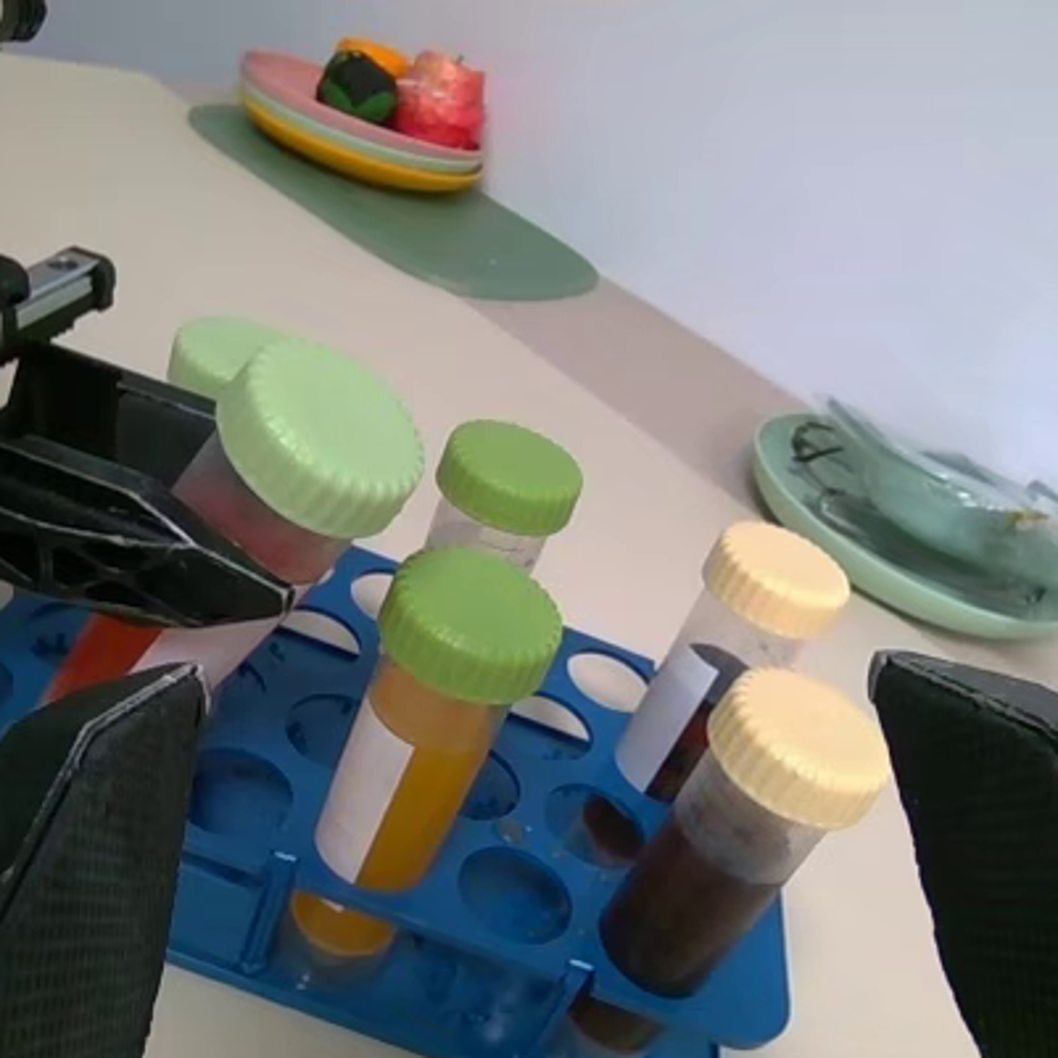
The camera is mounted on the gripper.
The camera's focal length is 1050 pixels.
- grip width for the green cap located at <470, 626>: 3 centimeters
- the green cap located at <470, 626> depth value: 19 centimeters
